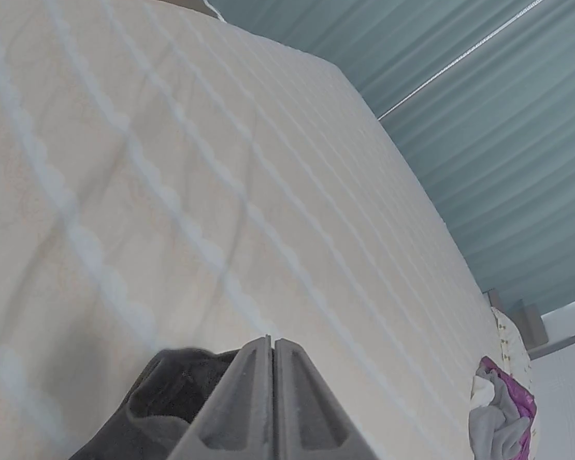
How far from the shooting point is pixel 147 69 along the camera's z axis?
24.7 cm

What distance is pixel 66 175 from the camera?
0.147 meters

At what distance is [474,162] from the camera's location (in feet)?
4.014

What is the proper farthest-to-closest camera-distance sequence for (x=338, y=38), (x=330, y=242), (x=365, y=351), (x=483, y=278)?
1. (x=483, y=278)
2. (x=338, y=38)
3. (x=330, y=242)
4. (x=365, y=351)

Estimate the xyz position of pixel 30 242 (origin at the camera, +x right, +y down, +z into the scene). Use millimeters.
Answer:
(-148, 10, 117)

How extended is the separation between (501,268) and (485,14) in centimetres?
141.9

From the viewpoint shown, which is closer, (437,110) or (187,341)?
(187,341)

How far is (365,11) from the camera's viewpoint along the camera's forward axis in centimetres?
111.0

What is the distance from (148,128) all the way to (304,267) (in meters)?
0.211

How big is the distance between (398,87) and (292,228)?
1.296m

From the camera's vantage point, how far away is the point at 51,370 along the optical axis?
0.103m

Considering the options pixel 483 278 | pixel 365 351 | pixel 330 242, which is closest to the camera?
pixel 365 351

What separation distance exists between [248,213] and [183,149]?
0.090 meters

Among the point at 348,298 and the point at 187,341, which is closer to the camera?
the point at 187,341

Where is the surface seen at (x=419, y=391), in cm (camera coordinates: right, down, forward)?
(20.3, 25.0, 35.8)

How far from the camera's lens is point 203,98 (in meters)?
0.297

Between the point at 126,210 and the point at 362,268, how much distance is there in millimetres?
314

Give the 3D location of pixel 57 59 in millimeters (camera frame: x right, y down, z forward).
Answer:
(-211, -153, 166)

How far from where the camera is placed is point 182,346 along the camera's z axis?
165 mm

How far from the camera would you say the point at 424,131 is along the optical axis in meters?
1.260

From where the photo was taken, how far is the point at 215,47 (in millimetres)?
379

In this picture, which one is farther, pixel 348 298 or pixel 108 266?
pixel 348 298

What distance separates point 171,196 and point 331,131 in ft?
1.471
